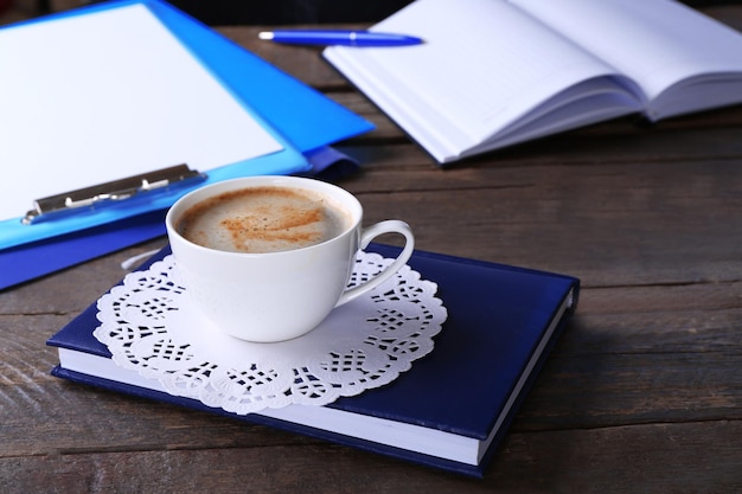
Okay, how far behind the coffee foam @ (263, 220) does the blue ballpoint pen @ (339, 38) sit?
46cm
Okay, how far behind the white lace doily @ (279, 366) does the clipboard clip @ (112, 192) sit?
21cm
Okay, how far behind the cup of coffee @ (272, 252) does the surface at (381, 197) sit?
26cm
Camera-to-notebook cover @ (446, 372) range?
65cm
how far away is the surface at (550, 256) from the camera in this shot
82cm
